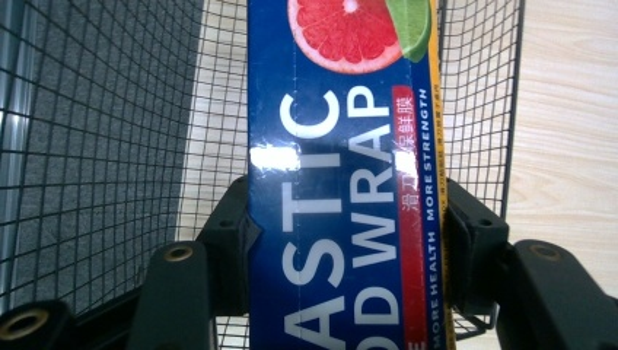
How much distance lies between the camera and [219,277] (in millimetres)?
75

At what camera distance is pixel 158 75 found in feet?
2.36

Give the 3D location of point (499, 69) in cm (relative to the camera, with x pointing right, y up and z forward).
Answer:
(20.9, 11.6, 34.5)

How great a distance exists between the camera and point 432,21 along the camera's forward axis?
81mm

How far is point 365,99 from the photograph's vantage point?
3.15 inches

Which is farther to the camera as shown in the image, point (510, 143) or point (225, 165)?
point (225, 165)

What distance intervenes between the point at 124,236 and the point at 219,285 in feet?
2.63

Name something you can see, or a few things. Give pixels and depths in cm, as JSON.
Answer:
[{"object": "blue plastic wrap box", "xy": [343, 181], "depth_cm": 7.9}]

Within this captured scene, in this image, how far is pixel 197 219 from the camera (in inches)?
12.47

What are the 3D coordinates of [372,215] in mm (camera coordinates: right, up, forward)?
(16, -10, 78)

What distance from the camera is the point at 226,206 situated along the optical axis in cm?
8.4

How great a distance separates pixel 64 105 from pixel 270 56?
2.695 ft

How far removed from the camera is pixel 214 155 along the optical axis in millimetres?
319

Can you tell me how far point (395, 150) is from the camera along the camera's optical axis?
0.259ft

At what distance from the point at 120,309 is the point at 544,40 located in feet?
1.49

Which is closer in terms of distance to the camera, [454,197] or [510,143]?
[454,197]

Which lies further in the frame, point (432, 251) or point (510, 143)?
point (510, 143)

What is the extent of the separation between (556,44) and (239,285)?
0.44 metres
